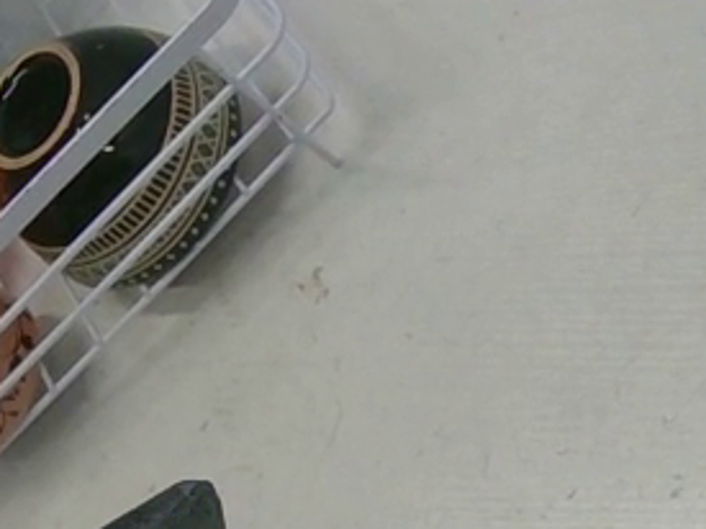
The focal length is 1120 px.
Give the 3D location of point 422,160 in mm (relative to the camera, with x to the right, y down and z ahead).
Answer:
(30, -41, 458)

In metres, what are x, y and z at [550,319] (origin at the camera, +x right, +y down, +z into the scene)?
(0.072, 0.020, 0.399)

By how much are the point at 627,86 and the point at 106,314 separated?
254 millimetres

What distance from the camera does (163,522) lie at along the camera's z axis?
0.126 meters

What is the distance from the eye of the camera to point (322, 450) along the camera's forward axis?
17.00 inches

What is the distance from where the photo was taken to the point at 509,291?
413 mm

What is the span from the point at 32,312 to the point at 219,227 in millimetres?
117

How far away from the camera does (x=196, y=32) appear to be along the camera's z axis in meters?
0.385

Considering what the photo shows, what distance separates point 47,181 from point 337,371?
0.127 metres

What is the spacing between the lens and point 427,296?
43.2 centimetres

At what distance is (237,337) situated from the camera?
47.6 cm

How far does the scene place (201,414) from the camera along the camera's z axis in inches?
18.54

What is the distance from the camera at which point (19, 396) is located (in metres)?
0.490

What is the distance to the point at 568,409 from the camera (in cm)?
38.2

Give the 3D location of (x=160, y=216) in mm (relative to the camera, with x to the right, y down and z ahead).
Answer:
(-73, -17, 455)

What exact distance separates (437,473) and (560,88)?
0.156 meters
